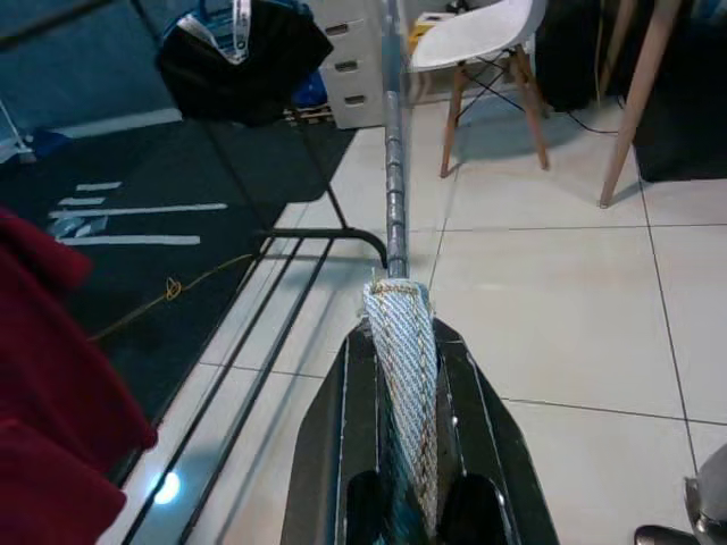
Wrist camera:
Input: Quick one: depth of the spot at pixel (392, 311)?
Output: approximately 8.3 centimetres
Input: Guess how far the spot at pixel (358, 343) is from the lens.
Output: approximately 8.3 centimetres
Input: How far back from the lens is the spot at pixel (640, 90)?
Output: approximately 98.6 centimetres
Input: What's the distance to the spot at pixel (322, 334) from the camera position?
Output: approximately 123.9 centimetres
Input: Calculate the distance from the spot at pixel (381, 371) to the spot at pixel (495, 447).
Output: approximately 2.2 centimetres
